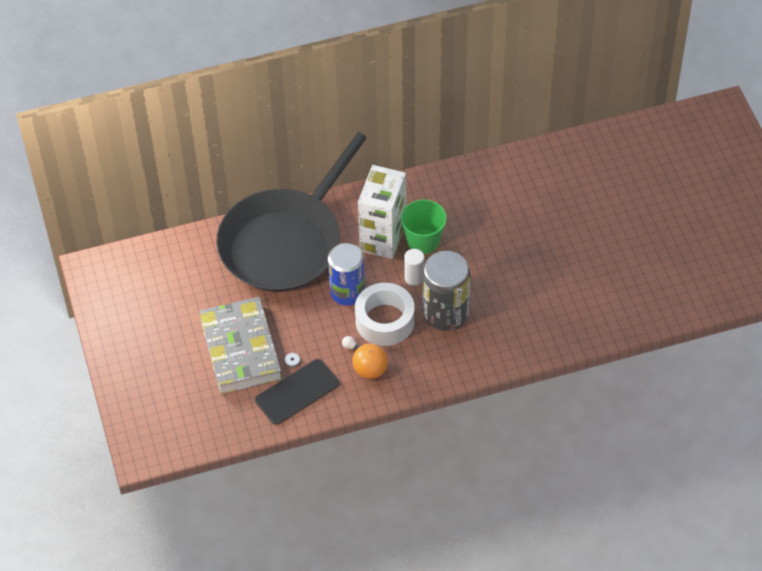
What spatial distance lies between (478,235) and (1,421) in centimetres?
120.0

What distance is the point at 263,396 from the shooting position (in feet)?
12.230

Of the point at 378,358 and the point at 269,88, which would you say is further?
the point at 269,88

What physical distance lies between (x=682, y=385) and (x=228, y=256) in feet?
3.745

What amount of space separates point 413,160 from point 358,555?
0.890 m

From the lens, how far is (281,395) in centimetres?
372.9

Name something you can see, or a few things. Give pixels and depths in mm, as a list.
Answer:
- gear (292, 360): 3769 mm
- can (346, 273): 3756 mm

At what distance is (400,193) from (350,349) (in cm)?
31.2

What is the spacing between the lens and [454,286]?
3.694m

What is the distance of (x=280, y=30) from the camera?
5058mm

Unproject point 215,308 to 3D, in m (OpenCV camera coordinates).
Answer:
(-0.314, 0.043, 3.812)

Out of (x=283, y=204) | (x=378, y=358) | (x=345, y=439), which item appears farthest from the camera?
(x=345, y=439)

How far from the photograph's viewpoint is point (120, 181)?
423.6 cm

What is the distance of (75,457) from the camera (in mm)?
4370

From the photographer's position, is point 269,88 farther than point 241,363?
Yes

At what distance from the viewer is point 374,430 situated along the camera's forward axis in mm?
4397

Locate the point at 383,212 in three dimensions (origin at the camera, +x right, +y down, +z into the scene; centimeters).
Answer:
(0.5, -13.8, 379.1)

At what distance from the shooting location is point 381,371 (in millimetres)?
3724
